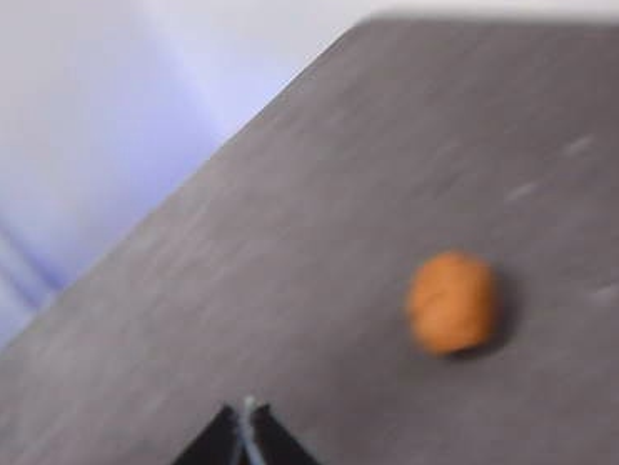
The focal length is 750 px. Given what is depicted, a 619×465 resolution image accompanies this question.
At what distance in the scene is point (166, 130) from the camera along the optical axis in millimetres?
1536

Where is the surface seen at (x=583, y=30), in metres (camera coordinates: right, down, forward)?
(0.287, -0.212, 0.840)

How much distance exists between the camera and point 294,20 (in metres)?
1.20

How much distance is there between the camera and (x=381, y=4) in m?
1.05

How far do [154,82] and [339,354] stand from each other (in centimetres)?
99.5

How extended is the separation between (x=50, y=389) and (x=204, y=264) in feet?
0.67

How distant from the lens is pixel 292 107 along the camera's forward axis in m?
0.97

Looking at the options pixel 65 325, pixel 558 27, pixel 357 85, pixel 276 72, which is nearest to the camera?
pixel 65 325

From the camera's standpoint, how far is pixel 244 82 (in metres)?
1.43

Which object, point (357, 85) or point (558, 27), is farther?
point (357, 85)

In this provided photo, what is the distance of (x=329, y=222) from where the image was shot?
767mm

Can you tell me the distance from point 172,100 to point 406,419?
1098 millimetres

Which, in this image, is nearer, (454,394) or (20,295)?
(454,394)

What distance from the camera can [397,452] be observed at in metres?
0.54

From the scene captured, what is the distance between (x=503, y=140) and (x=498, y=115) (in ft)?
0.15

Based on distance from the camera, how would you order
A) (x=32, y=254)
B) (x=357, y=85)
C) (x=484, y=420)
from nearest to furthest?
1. (x=484, y=420)
2. (x=357, y=85)
3. (x=32, y=254)

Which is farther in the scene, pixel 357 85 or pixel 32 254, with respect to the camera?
pixel 32 254

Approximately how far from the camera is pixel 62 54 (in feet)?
4.46

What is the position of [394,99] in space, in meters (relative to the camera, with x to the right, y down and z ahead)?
(0.097, -0.153, 0.885)

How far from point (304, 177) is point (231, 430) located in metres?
0.73

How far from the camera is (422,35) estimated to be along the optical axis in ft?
3.18

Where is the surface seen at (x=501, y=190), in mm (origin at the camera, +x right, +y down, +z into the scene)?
(173, -37, 704)

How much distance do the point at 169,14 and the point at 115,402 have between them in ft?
3.06
